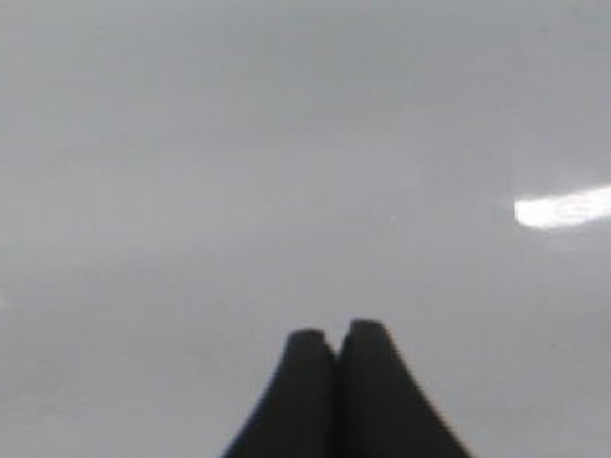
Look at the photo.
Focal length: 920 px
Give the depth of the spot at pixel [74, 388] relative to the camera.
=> 25.2 cm
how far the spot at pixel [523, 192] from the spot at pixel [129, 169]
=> 10.1 cm
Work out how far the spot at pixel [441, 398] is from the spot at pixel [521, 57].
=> 8.7 cm
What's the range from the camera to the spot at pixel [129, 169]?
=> 24.4 cm
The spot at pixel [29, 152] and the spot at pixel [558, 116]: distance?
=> 13.7 cm
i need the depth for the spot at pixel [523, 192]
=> 22.6 cm
